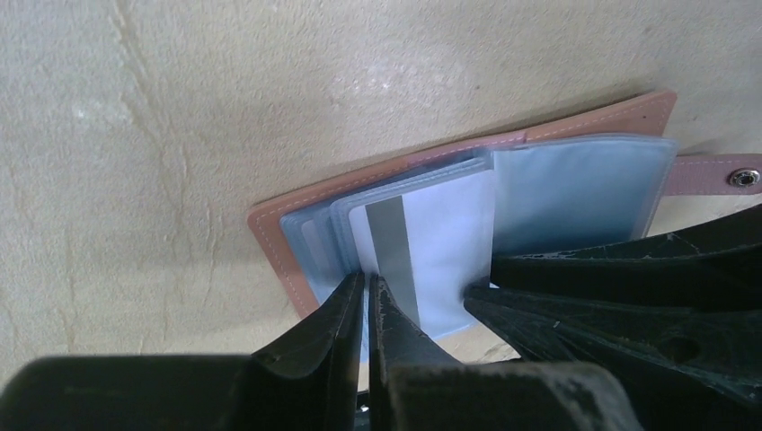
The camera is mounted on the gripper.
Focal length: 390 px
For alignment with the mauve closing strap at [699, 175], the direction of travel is right.
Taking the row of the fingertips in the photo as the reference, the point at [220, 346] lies below it.
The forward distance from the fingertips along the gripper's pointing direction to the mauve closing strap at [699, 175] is 5 centimeters.
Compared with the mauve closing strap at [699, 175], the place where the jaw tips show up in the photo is lower.
